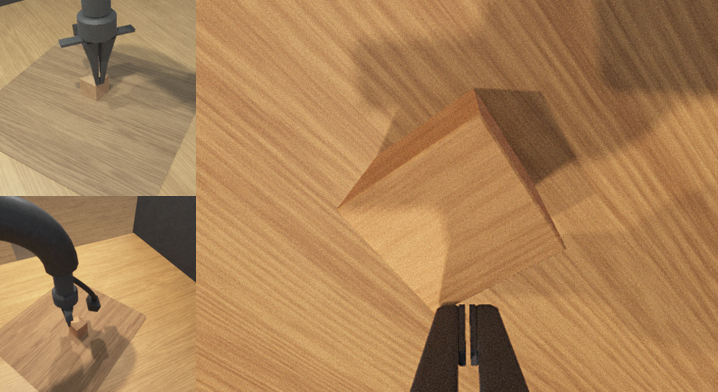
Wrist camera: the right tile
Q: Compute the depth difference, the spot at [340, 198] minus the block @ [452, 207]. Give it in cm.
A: 4.7 cm
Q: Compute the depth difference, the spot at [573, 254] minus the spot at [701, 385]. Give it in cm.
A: -3.6 cm
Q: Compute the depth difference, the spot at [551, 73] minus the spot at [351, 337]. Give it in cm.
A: -5.5 cm
